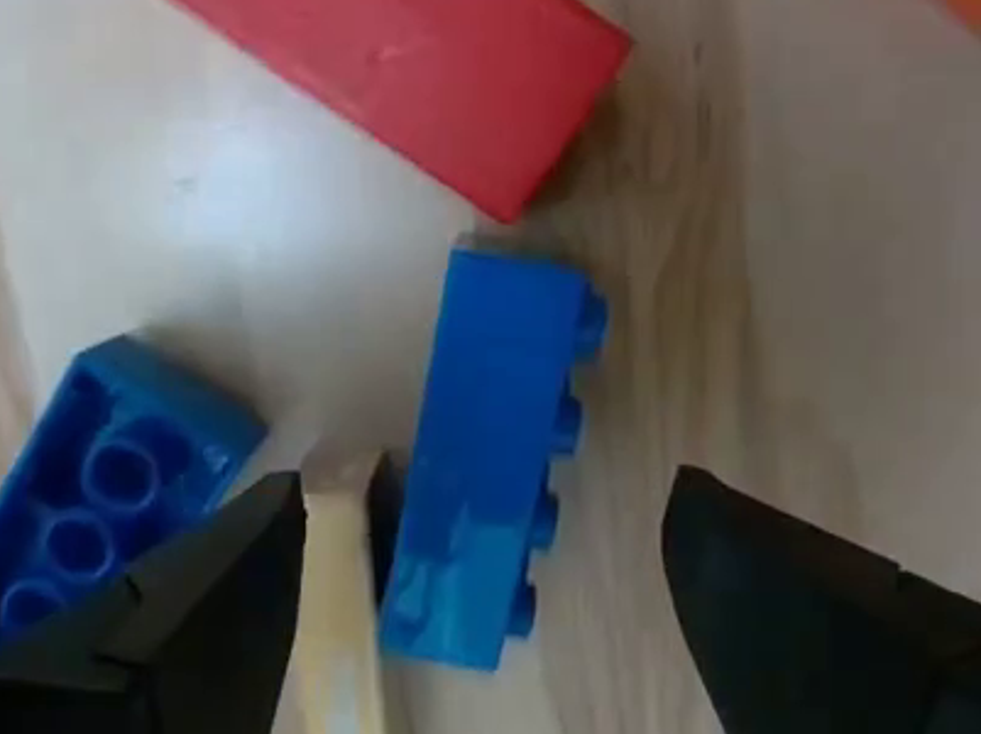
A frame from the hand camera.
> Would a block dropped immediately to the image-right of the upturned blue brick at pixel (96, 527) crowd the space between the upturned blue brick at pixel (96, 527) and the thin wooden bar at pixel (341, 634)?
yes
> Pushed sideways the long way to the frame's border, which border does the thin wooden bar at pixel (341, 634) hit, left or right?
right
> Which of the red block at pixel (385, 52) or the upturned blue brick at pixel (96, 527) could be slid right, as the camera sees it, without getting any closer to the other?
the red block
